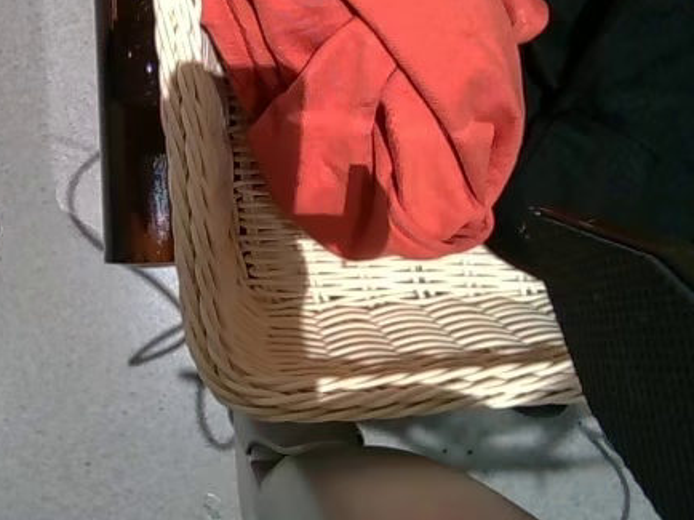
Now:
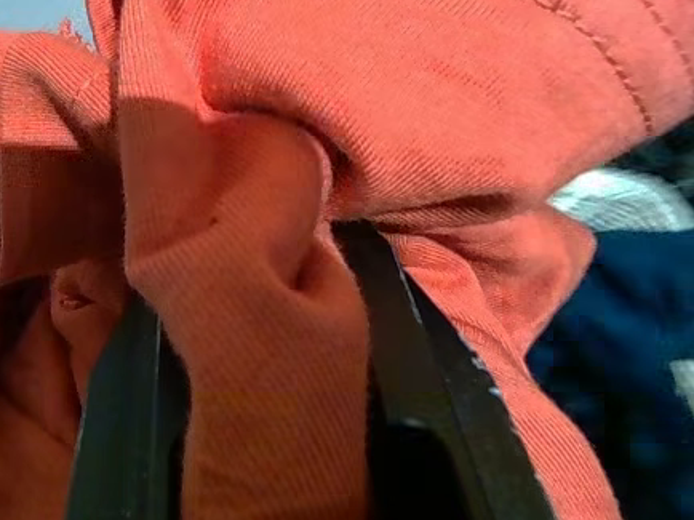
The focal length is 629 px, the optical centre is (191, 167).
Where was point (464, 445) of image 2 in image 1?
on the gripper
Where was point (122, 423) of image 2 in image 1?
on the gripper
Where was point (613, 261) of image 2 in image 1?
out of view
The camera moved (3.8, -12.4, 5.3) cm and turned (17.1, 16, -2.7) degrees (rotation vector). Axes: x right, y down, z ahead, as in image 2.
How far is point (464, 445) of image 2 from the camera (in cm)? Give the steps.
Match in image 1: it moves with the camera, so can't triangulate
Depth by eye ≈ 6.5 cm
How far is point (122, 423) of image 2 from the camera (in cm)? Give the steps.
Match in image 1: it moves with the camera, so can't triangulate
Depth by eye ≈ 7.0 cm
